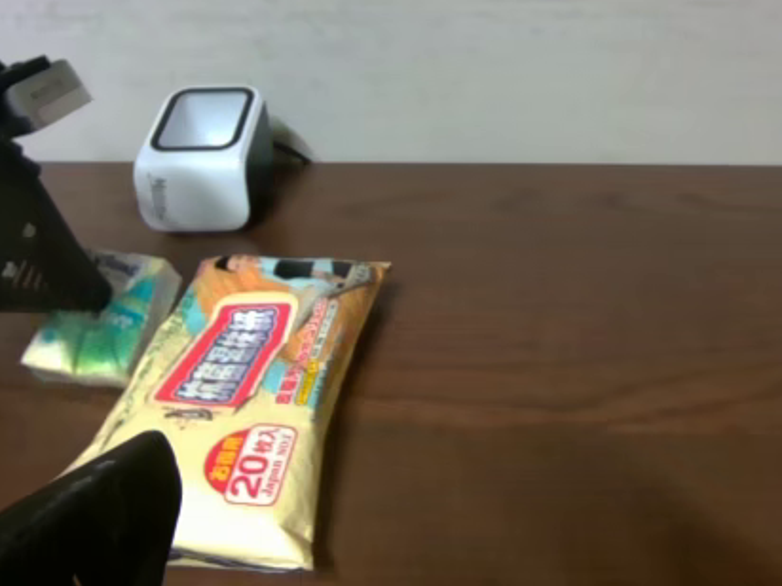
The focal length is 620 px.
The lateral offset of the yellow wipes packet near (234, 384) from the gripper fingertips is 11.7 cm to the left.
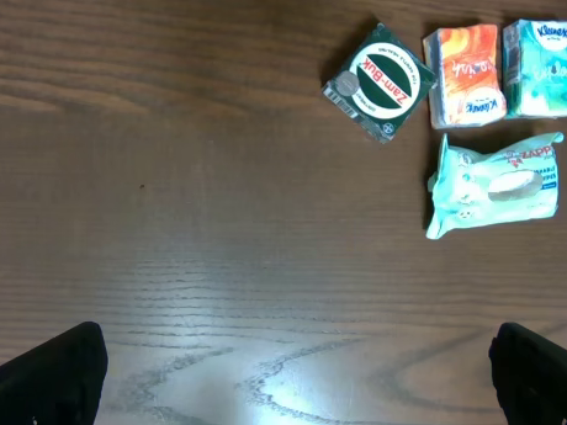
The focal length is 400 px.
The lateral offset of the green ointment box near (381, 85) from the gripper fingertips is 6.4 cm to the right.
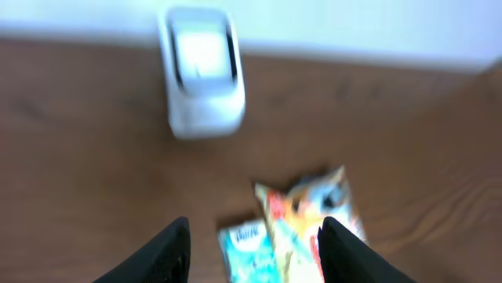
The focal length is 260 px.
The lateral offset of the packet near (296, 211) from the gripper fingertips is 4.8 cm to the right.
